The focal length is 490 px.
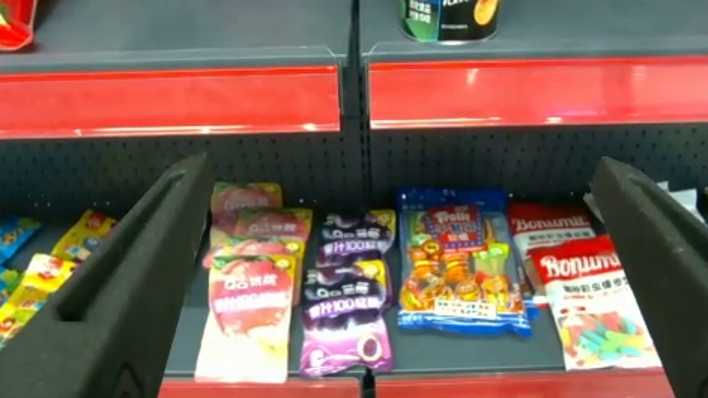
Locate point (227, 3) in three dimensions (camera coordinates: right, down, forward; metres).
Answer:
(-0.095, -0.148, 0.374)

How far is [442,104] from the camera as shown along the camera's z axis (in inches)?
11.49

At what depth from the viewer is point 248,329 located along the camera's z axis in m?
0.608

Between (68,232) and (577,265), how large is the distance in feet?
2.455

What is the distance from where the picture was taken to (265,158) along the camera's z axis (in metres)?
0.729

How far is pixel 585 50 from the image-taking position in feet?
0.928

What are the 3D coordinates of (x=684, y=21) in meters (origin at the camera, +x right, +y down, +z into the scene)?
(0.225, -0.120, 0.320)

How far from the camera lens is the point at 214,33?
1.078 ft

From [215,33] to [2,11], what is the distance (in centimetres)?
13.8

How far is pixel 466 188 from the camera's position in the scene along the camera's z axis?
76.4cm

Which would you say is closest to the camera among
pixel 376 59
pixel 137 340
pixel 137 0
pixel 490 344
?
pixel 137 340

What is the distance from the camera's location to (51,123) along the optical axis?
316 mm

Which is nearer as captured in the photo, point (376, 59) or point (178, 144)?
point (376, 59)

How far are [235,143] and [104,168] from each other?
209 mm

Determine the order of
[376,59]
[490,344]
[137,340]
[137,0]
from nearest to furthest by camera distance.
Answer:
[137,340]
[376,59]
[137,0]
[490,344]

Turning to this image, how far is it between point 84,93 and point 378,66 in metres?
0.182

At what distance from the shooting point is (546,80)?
0.933 feet

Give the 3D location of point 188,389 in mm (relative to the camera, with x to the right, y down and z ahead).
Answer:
(-193, 226, 585)

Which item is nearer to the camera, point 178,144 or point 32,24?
point 32,24

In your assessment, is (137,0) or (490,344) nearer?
(137,0)

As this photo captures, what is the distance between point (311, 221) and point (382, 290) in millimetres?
168

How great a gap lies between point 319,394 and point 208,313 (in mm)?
183

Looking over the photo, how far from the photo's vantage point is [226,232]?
739mm
